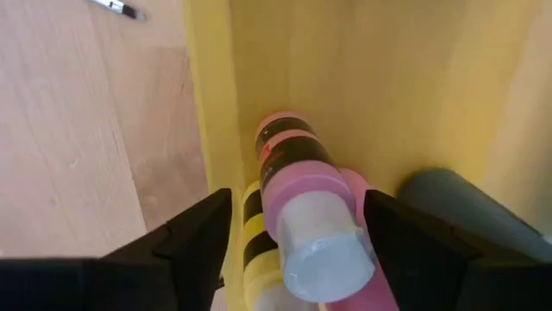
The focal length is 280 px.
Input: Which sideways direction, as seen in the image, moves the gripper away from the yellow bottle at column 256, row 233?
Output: Right.
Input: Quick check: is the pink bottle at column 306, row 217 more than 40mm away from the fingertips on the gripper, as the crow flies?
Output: No.
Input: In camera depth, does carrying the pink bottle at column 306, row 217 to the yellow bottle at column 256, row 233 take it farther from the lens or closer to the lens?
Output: Farther.
